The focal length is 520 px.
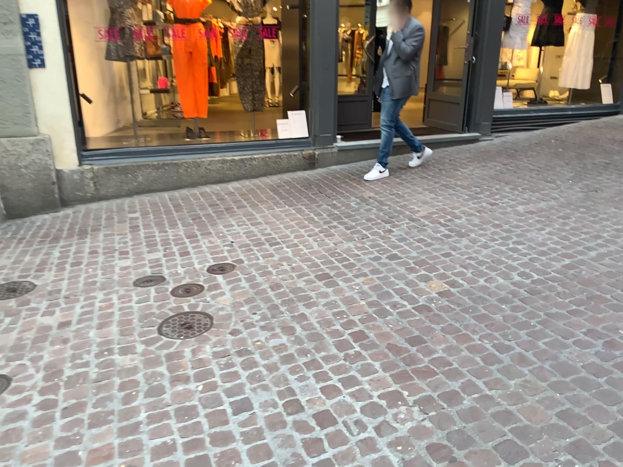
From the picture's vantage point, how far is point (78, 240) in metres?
4.11

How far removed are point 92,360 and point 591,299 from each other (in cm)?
257

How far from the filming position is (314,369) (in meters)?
2.31

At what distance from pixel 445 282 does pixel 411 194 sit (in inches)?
70.6

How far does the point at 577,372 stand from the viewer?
7.13ft

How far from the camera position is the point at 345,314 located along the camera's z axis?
2.78 meters

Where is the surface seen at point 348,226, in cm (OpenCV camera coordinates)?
(33, -6, 408)

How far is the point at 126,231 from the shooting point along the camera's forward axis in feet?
14.0

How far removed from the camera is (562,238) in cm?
354

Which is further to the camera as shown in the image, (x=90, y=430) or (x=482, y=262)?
(x=482, y=262)

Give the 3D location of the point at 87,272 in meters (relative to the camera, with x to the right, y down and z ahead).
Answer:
(-1.49, 0.26, 3.52)

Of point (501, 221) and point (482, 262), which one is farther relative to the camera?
point (501, 221)

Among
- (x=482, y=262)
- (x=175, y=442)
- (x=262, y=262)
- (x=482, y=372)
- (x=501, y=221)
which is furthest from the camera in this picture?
(x=501, y=221)

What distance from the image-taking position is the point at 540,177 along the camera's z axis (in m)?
4.93

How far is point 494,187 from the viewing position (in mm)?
4742

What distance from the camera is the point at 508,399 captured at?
205cm

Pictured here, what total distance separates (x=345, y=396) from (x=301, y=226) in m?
2.16

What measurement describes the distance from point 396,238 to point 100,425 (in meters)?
2.39

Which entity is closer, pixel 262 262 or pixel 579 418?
pixel 579 418

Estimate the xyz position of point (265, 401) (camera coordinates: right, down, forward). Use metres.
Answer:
(-0.17, 0.69, 2.12)

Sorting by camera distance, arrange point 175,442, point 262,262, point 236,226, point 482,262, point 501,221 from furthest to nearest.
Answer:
point 236,226
point 501,221
point 262,262
point 482,262
point 175,442

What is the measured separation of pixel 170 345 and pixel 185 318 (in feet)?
0.90

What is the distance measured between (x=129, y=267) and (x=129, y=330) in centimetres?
91
